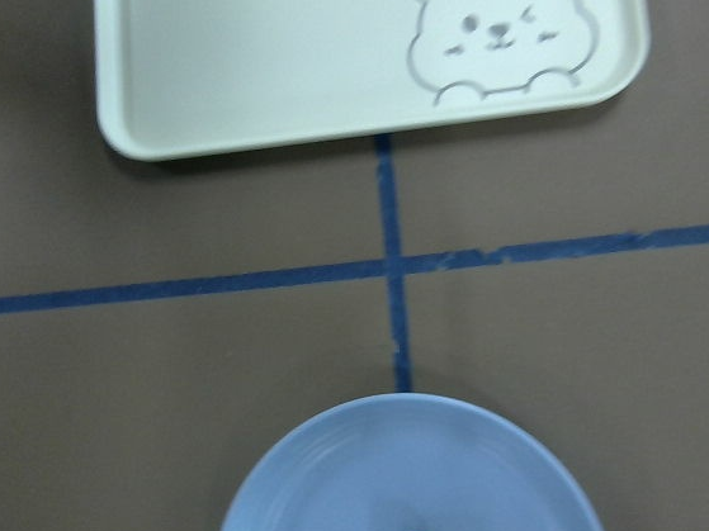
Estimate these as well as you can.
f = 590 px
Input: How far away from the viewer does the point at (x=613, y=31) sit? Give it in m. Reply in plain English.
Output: The picture puts the point at (x=613, y=31) at a depth of 0.314m.
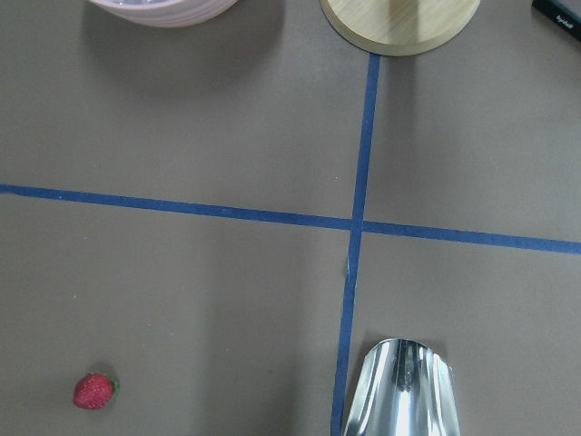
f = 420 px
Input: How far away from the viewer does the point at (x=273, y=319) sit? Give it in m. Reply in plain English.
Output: The picture puts the point at (x=273, y=319) at a depth of 0.378m.
